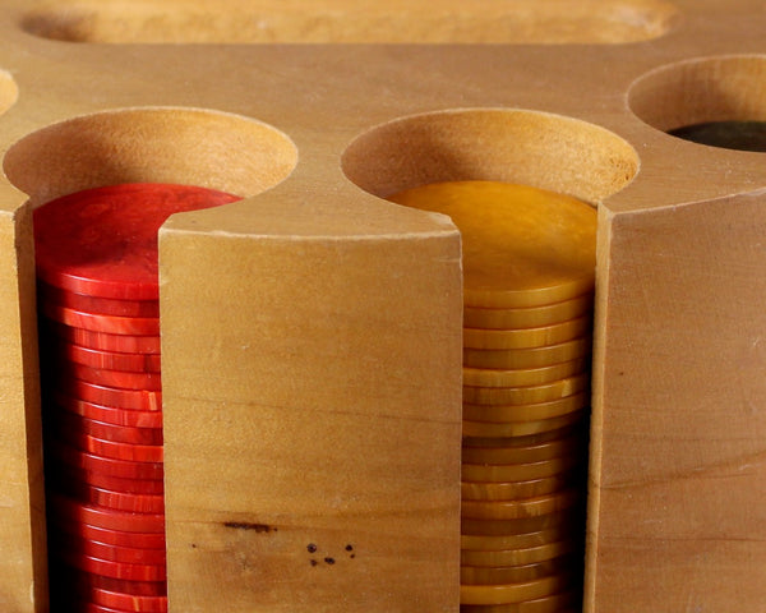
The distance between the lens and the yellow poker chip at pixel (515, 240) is 32.1cm.
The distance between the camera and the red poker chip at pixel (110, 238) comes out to 32.1cm.
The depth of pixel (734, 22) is 38.4cm.
